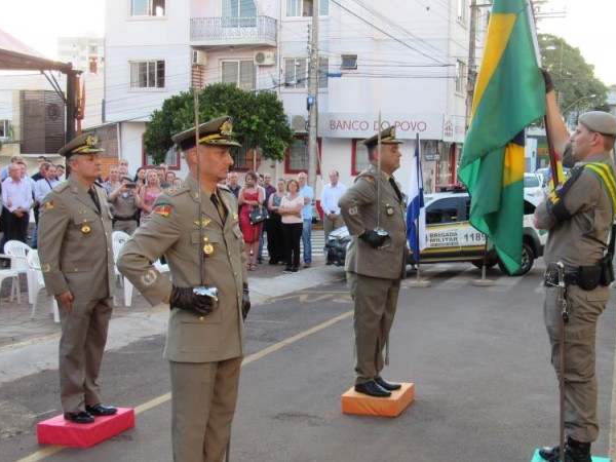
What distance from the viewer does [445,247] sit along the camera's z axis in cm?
1603

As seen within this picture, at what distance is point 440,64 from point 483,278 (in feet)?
69.8

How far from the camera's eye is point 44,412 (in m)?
6.89

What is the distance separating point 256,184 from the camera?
54.6 ft

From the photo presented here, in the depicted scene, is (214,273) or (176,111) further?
(176,111)

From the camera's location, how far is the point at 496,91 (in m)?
5.57

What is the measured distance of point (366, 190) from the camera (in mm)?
6676

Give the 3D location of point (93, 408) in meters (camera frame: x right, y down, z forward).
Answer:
(-1.71, 1.42, 6.26)

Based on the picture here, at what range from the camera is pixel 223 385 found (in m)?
4.63

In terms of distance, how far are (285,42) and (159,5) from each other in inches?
256

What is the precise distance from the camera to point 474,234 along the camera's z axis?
16.0 meters

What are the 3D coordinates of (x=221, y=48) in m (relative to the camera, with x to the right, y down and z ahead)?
(-4.08, -8.58, 36.61)

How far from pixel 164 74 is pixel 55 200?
31970mm

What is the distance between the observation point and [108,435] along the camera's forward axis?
240 inches

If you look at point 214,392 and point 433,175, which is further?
point 433,175

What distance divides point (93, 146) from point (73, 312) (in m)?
1.39

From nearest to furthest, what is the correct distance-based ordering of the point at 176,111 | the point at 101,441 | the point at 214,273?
the point at 214,273 → the point at 101,441 → the point at 176,111

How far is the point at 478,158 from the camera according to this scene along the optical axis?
223 inches

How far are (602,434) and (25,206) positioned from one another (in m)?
11.9

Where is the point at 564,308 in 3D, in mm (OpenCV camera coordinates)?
(1675, 507, 4992)

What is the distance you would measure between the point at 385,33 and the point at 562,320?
3113 cm

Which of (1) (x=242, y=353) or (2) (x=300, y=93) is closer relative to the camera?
(1) (x=242, y=353)

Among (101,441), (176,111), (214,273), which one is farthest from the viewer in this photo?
(176,111)
